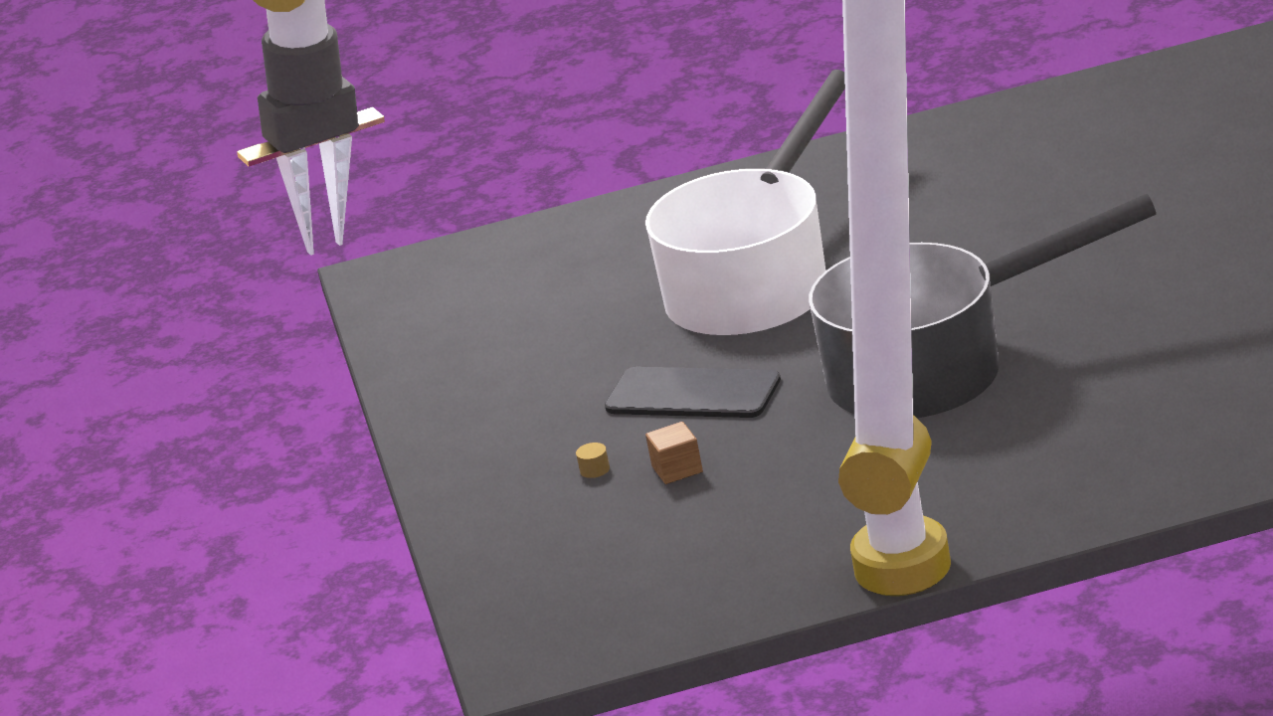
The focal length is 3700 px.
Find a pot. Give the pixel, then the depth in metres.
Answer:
(953,299), 3.539 metres

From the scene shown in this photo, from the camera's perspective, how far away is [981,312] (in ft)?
11.229

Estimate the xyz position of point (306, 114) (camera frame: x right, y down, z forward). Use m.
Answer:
(-0.279, -0.206, 3.135)

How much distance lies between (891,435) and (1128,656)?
4.473 ft

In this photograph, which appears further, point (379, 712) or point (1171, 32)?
point (1171, 32)

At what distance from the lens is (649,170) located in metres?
5.731

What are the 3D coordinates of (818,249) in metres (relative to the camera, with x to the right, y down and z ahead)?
(0.180, -0.107, 3.650)

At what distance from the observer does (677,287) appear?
3632 millimetres

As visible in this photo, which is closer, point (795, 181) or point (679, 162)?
point (795, 181)

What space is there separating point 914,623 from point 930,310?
46.2cm

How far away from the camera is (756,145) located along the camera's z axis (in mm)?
5741

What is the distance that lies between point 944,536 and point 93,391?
8.108 feet

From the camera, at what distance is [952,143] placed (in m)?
3.904

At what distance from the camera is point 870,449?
3.122m

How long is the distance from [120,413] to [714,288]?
76.14 inches

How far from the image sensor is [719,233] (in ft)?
12.315

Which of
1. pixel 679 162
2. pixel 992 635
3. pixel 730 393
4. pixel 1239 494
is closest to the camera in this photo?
pixel 1239 494

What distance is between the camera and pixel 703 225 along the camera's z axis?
3744 mm
